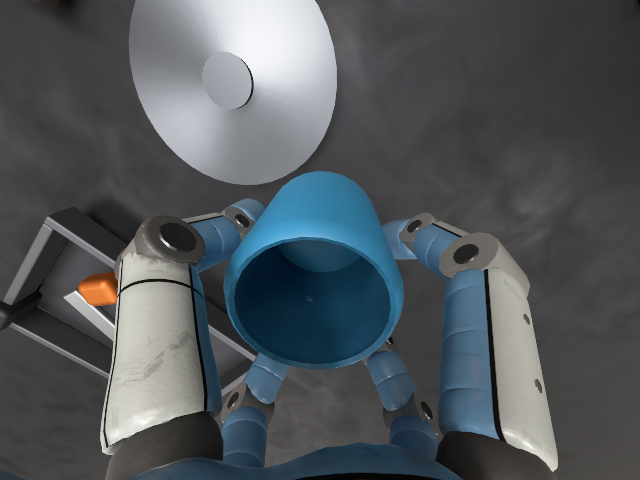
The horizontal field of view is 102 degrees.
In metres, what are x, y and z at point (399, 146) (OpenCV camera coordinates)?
(0.069, -0.081, 0.226)

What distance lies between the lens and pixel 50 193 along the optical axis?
10.42 inches

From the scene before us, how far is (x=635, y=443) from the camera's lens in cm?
39.8

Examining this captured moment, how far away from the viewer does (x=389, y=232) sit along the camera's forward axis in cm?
10.1

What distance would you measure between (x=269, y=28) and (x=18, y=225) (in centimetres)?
33.6

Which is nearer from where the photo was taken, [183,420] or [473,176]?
[183,420]

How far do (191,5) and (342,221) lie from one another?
0.698ft

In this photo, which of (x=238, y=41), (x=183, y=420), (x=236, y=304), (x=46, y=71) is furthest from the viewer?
(x=46, y=71)

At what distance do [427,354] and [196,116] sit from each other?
0.365 m

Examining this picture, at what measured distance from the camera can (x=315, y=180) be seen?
0.107m

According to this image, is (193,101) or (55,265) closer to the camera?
(193,101)

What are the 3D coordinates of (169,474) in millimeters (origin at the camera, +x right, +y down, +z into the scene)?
(-18, 29, 32)

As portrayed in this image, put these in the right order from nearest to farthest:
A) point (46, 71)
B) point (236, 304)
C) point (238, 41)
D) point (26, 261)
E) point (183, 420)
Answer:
point (183, 420)
point (236, 304)
point (238, 41)
point (46, 71)
point (26, 261)

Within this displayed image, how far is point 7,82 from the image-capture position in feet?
0.724

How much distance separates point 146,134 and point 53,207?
14.1cm

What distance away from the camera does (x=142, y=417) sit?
0.124ft

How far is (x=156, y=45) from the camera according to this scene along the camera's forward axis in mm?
192

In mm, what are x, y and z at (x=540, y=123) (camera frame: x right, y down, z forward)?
(179, -95, 213)

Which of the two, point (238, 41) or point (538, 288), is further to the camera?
point (538, 288)

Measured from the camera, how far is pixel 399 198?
0.810ft

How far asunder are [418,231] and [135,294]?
0.258ft

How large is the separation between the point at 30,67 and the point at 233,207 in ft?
0.901

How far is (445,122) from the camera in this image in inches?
8.51
